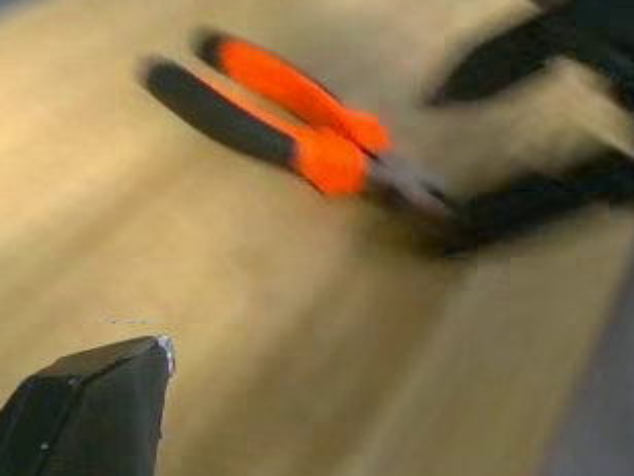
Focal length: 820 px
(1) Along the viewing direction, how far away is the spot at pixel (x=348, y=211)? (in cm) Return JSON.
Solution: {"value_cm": 33.6}
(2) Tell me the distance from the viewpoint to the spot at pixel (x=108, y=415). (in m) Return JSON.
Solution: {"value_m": 0.083}
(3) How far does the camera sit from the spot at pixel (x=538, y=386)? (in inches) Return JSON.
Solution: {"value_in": 11.6}
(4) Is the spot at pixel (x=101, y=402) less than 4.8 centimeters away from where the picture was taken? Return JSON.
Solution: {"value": false}
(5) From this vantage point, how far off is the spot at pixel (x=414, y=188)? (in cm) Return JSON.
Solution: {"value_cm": 32.7}
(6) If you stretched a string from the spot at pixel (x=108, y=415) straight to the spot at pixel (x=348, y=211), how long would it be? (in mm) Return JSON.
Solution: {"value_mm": 257}
